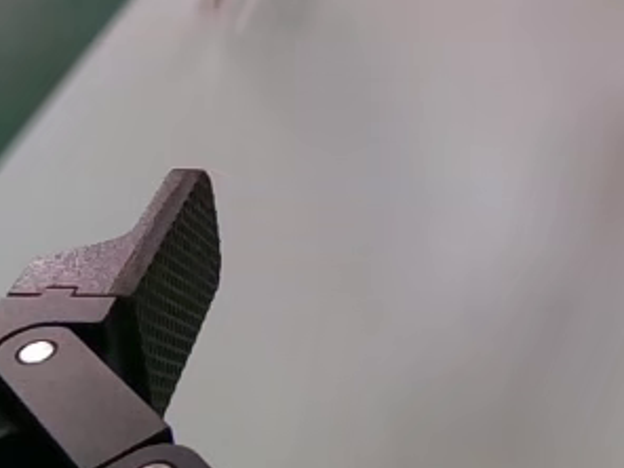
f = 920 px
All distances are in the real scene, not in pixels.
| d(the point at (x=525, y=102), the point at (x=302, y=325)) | 0.28 m |
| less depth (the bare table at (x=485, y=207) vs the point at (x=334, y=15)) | the bare table at (x=485, y=207) |
